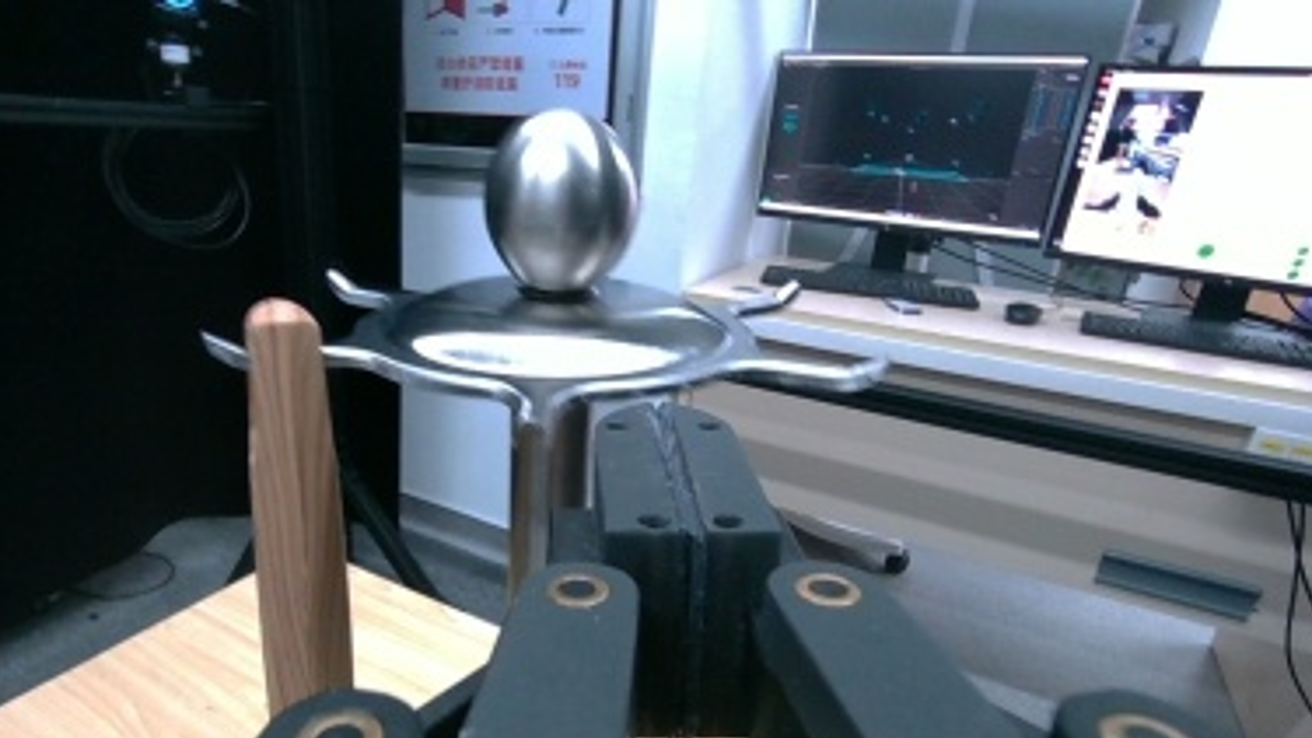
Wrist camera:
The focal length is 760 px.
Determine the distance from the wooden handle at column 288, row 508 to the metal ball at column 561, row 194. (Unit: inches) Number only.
3.4

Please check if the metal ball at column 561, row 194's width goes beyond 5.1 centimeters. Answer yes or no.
no

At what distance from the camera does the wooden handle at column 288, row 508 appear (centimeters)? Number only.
15.9

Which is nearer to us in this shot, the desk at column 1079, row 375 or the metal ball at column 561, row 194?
metal ball

